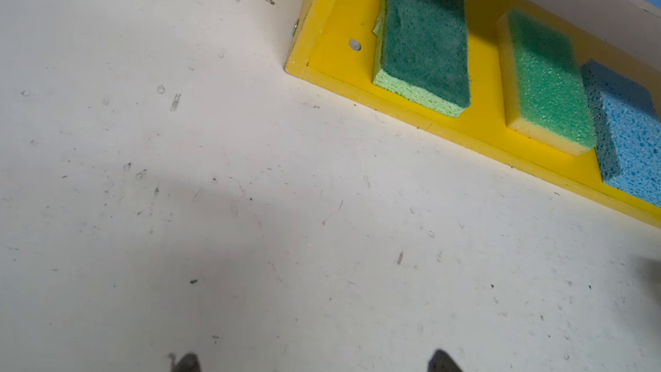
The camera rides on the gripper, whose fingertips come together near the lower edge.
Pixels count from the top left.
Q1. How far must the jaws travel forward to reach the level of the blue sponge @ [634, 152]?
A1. 21 centimeters

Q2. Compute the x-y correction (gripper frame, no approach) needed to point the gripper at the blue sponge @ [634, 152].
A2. Right 27 centimeters, down 5 centimeters

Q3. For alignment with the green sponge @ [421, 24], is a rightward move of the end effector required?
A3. Yes

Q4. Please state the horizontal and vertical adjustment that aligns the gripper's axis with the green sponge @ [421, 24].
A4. Right 8 centimeters, up 5 centimeters

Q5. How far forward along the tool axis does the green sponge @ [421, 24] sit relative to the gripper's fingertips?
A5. 22 centimeters

